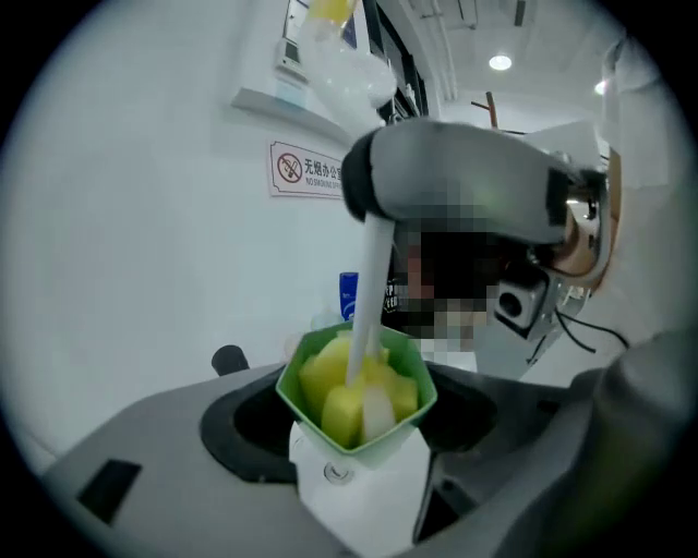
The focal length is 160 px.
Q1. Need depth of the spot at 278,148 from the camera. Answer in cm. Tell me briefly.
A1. It's 26.3 centimeters away.

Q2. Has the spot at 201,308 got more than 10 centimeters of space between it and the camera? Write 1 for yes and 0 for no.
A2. 1

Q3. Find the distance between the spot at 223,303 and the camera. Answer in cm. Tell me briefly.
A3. The spot at 223,303 sits about 23.5 centimeters away.

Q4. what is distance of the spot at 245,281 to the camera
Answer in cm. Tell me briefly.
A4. Estimated at 26.8 centimeters.

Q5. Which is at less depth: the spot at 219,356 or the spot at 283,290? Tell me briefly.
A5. The spot at 219,356, I think.

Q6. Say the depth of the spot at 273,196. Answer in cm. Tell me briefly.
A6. 28.4 centimeters or so.

